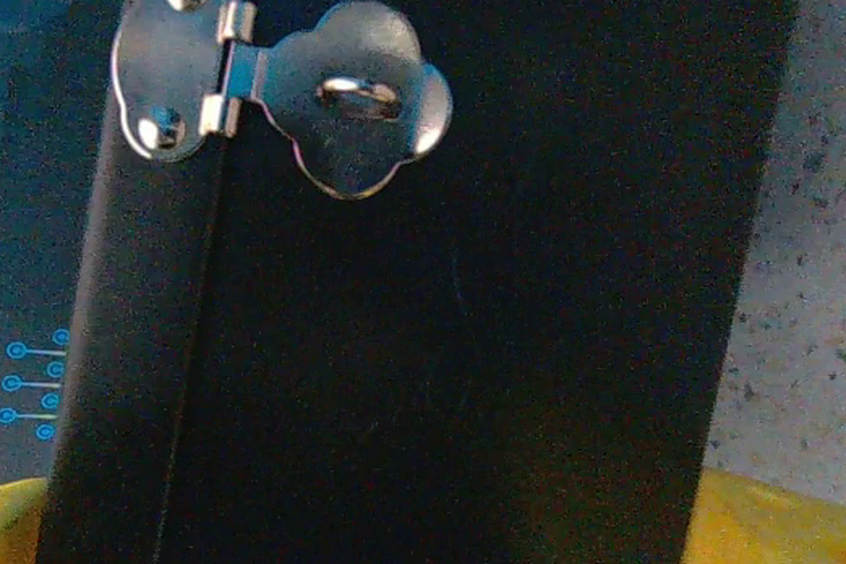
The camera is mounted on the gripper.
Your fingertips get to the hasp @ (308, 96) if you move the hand 7 mm left, 58 mm up and 7 mm forward.
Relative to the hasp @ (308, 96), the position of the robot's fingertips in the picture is lower.
